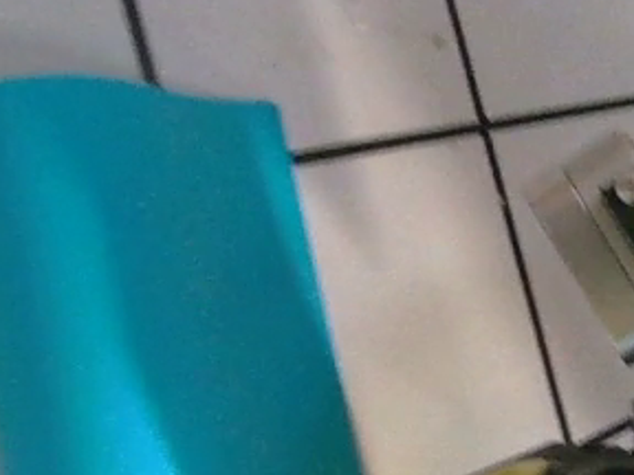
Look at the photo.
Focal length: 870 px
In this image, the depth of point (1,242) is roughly 17 cm.
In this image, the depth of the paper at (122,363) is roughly 18 cm.
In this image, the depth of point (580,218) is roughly 16 cm.
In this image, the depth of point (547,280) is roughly 26 cm.
